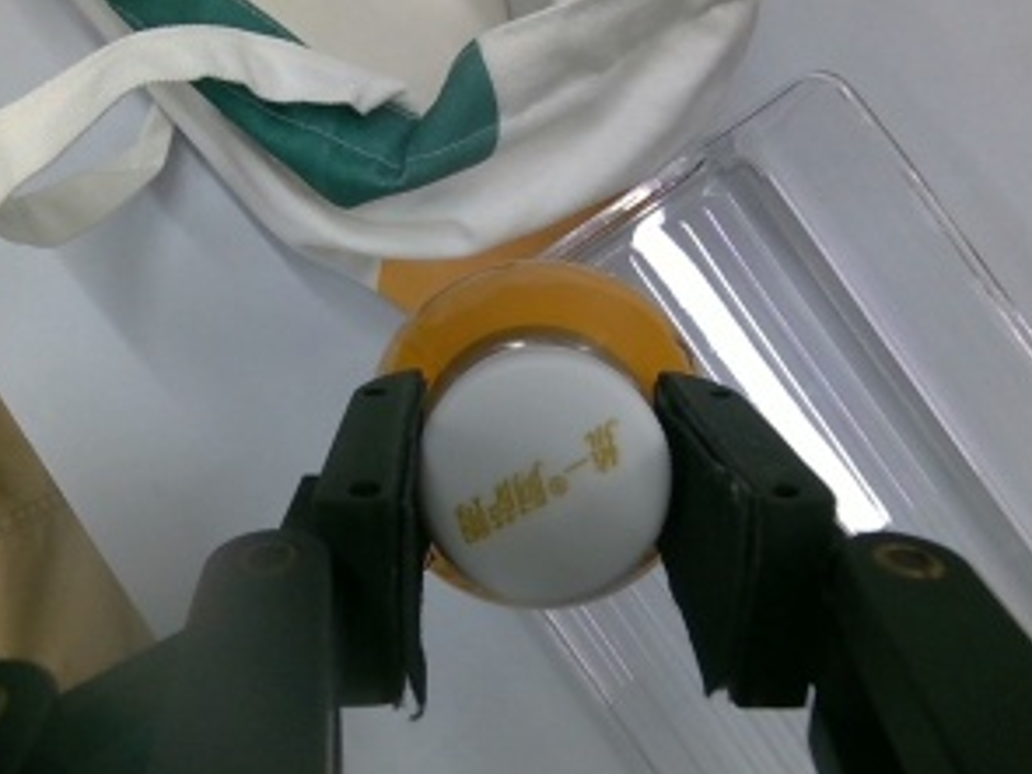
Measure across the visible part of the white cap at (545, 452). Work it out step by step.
Real span ≈ 3.0 cm
Endpoints: (545, 344), (545, 604)
Span in the image = 604 - 344 = 260 px
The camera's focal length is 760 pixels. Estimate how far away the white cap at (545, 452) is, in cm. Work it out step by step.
Depth = focal length × real span / span in the image = 760 × 3.0 / 260 = 8.8 cm
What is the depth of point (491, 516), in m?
0.09
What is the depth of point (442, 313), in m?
0.12
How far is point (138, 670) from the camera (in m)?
0.07
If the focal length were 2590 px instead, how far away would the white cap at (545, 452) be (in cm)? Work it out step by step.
Depth = focal length × real span / span in the image = 2590 × 3.0 / 260 = 29.9 cm
